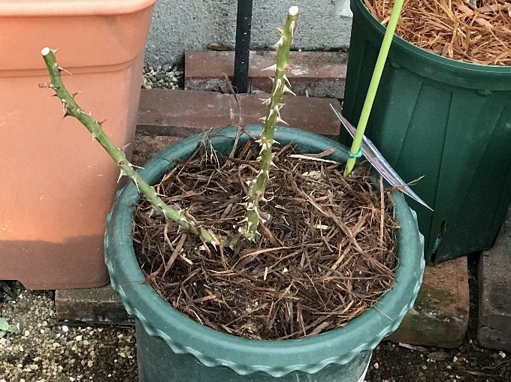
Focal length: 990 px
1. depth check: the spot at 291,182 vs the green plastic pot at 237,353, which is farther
The spot at 291,182
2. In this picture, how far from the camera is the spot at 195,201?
Roughly 102.2 cm
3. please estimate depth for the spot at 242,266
Roughly 97.3 cm
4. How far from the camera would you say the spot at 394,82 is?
Roughly 107.1 cm
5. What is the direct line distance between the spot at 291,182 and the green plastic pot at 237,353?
Roughly 21.9 cm
